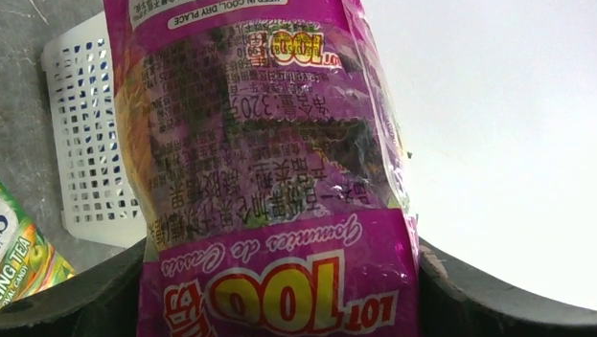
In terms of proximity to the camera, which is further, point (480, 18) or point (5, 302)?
point (480, 18)

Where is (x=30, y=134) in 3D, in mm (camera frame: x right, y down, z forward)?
(-242, -31, 365)

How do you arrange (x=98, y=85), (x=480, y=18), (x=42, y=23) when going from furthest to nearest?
(x=480, y=18) → (x=42, y=23) → (x=98, y=85)

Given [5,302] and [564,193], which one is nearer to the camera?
[5,302]

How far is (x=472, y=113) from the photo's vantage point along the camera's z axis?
2.547 feet

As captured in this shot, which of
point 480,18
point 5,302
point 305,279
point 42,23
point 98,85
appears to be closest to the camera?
point 305,279

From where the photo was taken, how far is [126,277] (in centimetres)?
9.1

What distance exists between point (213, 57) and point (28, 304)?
6.4 centimetres

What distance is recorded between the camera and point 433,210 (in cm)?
79.8

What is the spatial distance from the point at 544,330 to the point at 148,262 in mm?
78

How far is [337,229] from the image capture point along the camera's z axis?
0.087 meters

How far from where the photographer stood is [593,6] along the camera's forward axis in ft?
2.468

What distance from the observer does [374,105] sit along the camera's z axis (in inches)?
3.96

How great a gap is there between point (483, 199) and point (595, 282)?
10.43 inches

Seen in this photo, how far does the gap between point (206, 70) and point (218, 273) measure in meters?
0.046

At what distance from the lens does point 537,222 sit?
78.5 centimetres

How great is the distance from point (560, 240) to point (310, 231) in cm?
86.2

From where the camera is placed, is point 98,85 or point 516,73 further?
point 516,73

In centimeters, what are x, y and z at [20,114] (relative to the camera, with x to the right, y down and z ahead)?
(-24.5, -4.8, 35.6)

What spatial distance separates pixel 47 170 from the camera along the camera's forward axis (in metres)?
0.383

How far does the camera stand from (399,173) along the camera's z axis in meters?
0.099

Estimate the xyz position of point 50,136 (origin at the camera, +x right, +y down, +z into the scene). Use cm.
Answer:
(-24.1, -3.1, 39.3)

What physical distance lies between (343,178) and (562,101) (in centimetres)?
83.3
